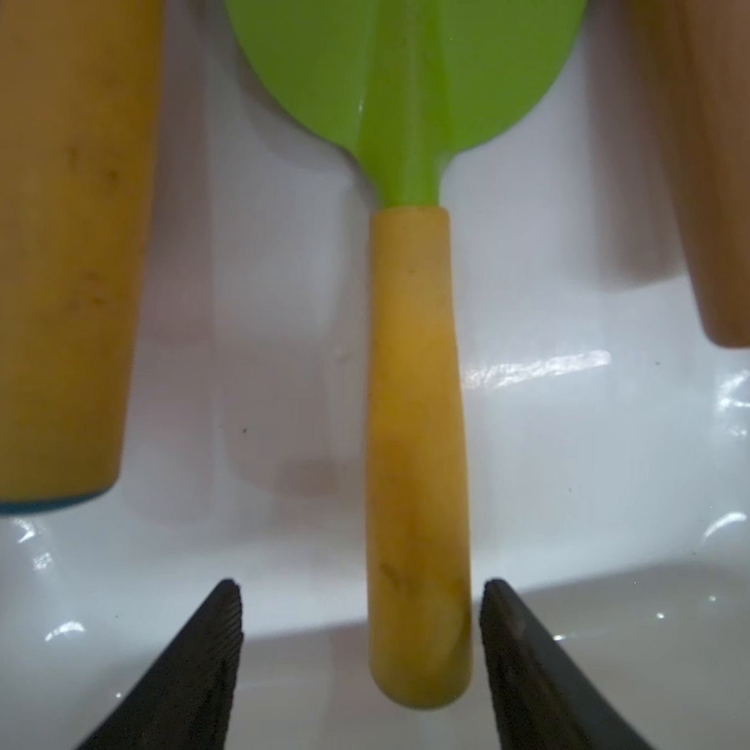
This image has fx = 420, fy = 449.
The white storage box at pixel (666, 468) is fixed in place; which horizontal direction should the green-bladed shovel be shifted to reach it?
Right.
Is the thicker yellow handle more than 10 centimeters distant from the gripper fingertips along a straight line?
No.
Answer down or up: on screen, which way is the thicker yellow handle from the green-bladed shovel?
Up.
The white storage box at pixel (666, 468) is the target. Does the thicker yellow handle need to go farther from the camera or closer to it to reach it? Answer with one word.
Farther.
